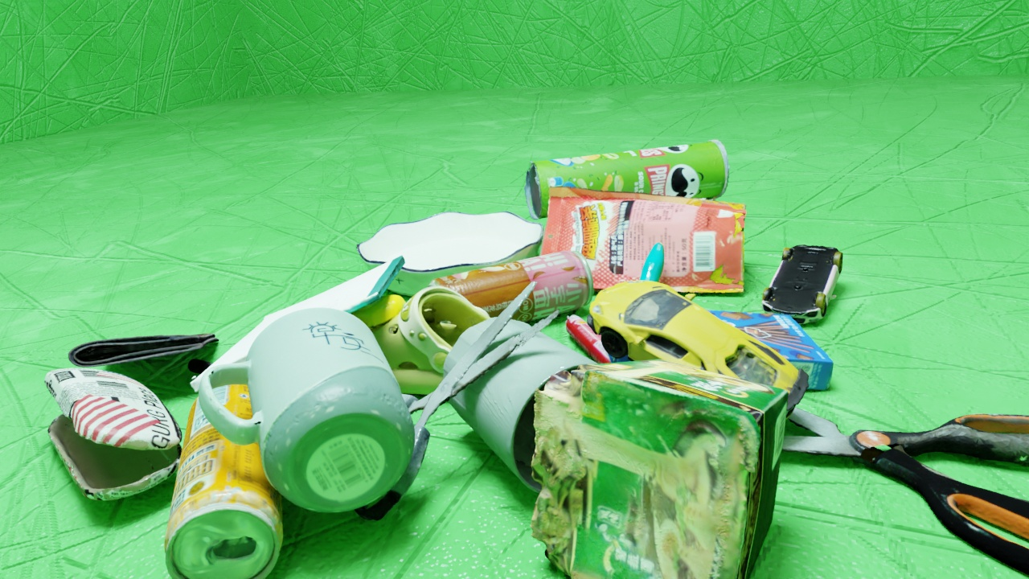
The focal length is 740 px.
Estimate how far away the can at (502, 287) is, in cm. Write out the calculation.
Edge pixels: (432, 286), (578, 255)
True span ≈ 13.6 cm
Span in the image = √((578 − 432)² + (286 − 255)²) = 149 px
Distance = focal length × true span ÷ span in the image = 740 × 13.6 ÷ 149 = 67.5 cm
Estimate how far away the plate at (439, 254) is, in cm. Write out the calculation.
Edge pixels: (358, 249), (542, 229)
True span ≈ 20.8 cm
Span in the image = √((542 − 358)² + (249 − 229)²) = 185 px
Distance = focal length × true span ÷ span in the image = 740 × 20.8 ÷ 185 = 83.2 cm
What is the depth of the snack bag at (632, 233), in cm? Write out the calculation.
Edge pixels: (544, 235), (743, 252)
True span ≈ 20.4 cm
Span in the image = √((743 − 544)² + (252 − 235)²) = 200 px
Distance = focal length × true span ÷ span in the image = 740 × 20.4 ÷ 200 = 75.5 cm
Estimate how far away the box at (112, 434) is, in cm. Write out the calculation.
Edge pixels: (48, 433), (180, 433)
True span ≈ 9.0 cm
Span in the image = 180 − 48 = 132 px
Distance = focal length × true span ÷ span in the image = 740 × 9.0 ÷ 132 = 50.5 cm
